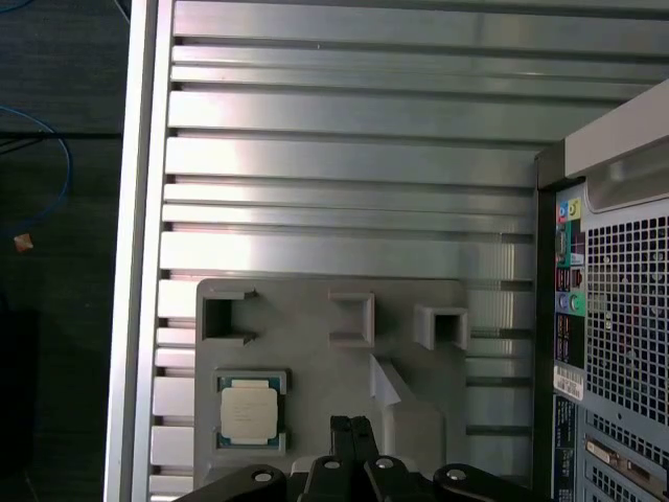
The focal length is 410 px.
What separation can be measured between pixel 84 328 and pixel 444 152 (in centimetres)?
119.6

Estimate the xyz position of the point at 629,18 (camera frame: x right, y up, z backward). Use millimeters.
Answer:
(252, 204, -351)

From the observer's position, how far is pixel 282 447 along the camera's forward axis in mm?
317

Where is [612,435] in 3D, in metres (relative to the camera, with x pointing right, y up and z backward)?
(0.188, -0.122, -0.278)

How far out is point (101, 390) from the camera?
1.17 m

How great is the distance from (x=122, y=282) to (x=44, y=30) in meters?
1.31

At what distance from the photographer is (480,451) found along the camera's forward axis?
0.34 meters

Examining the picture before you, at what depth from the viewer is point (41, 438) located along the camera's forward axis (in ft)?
3.82

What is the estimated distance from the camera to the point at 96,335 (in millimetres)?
1172

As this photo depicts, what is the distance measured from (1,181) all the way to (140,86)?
1.18m

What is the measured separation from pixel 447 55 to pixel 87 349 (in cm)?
123.0

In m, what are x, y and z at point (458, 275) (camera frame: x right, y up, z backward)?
(0.102, -0.016, -0.342)

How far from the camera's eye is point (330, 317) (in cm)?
33.4

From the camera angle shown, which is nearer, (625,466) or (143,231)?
(625,466)

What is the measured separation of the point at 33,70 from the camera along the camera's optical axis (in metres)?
1.21

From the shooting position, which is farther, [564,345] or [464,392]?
[464,392]

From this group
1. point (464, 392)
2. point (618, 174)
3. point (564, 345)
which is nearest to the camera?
point (618, 174)

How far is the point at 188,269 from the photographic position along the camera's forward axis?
341 millimetres

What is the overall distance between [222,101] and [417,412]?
28.7 centimetres

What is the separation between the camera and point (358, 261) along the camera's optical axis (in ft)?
1.12

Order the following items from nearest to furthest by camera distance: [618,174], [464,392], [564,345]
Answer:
[618,174]
[564,345]
[464,392]

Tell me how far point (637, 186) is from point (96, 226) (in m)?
1.29

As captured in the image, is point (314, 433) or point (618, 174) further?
point (314, 433)
